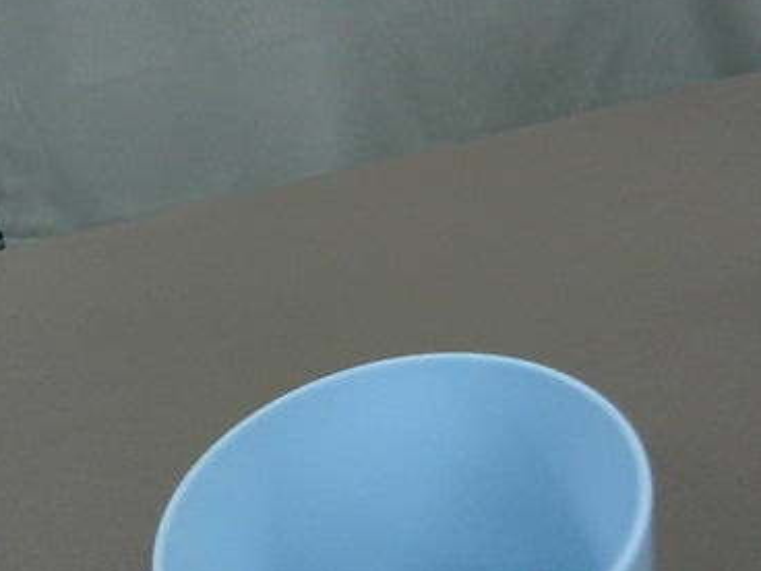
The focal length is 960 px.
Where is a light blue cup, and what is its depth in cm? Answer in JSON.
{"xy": [410, 551], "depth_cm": 19.0}
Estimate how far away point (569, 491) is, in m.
0.168
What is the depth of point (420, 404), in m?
0.182
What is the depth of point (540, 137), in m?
0.501
